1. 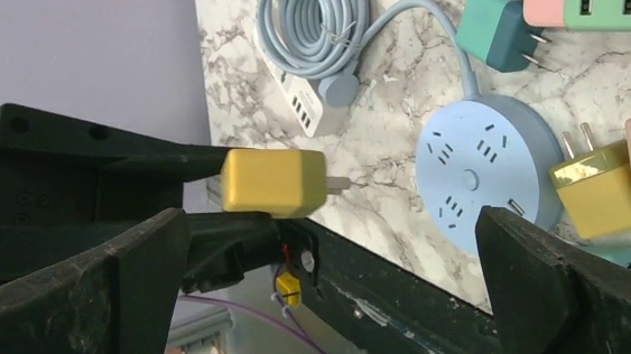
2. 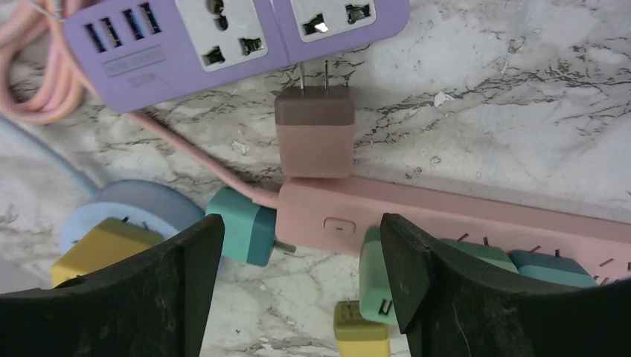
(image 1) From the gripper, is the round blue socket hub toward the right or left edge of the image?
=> right
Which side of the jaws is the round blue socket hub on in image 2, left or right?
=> left
